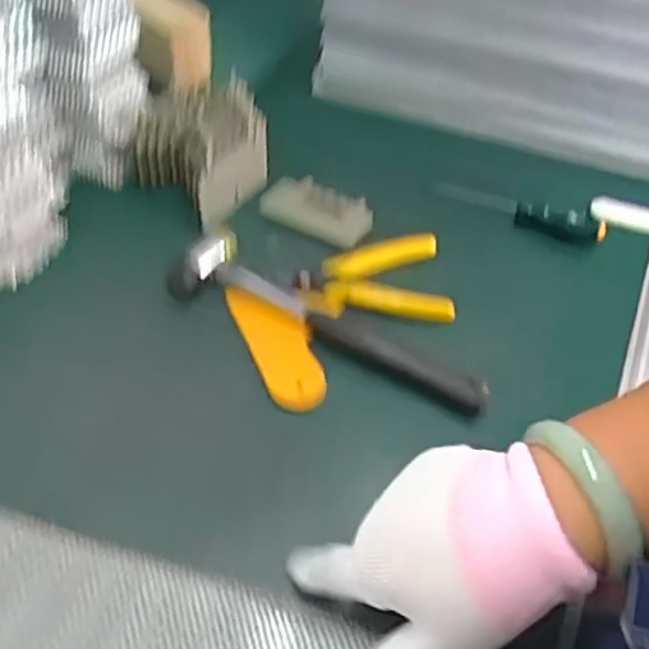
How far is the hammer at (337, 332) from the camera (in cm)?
51.2
